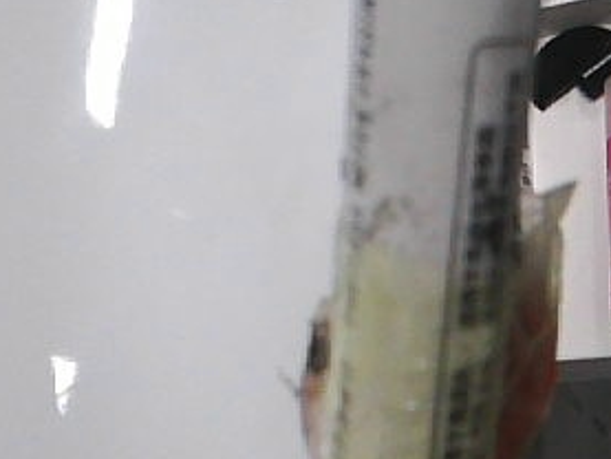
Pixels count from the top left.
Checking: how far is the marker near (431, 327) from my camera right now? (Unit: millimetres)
82 mm.
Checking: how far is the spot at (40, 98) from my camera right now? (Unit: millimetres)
327 mm.
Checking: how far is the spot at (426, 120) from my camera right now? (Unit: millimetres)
77 mm.
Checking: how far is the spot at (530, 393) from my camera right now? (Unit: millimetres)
101 mm.
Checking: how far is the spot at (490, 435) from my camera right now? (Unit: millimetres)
89 mm.
